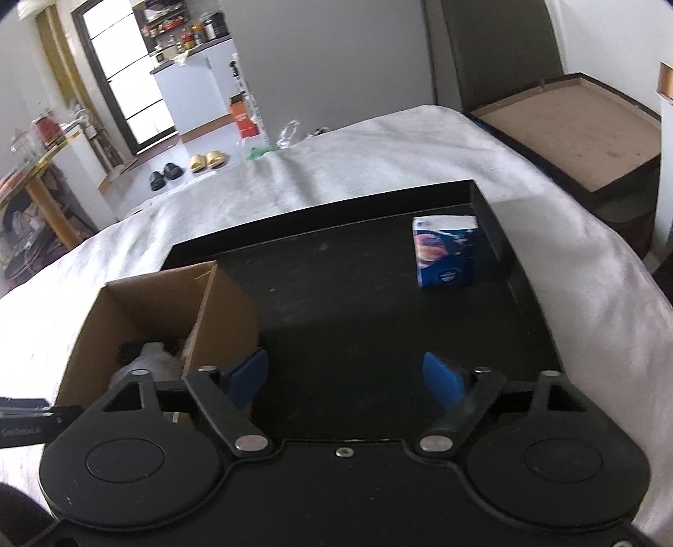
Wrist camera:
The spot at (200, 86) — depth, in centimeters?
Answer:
About 194.4cm from the camera.
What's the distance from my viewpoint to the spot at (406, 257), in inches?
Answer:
It's about 12.3in away.
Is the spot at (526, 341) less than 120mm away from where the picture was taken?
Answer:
Nope
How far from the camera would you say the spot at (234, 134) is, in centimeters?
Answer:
The camera is 196.8cm from the spot at (234, 134).
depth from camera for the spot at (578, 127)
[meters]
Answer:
That's 0.415m.
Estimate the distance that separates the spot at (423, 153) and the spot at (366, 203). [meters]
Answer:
Best guess: 0.168m.
